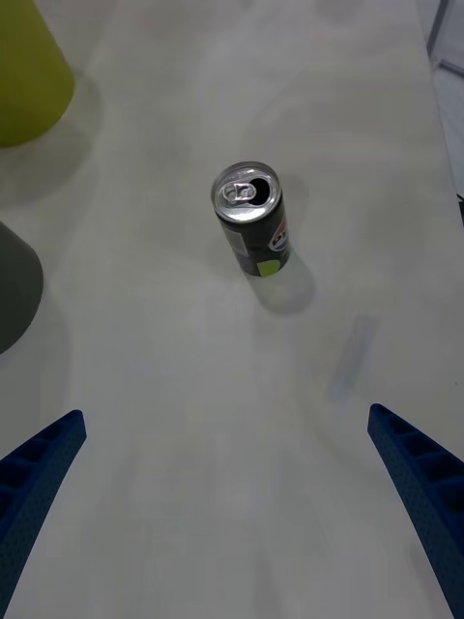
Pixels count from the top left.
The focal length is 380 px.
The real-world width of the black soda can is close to 4.7 cm.
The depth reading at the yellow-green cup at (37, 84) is 44.2 cm.
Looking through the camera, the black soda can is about 27.2 cm away.
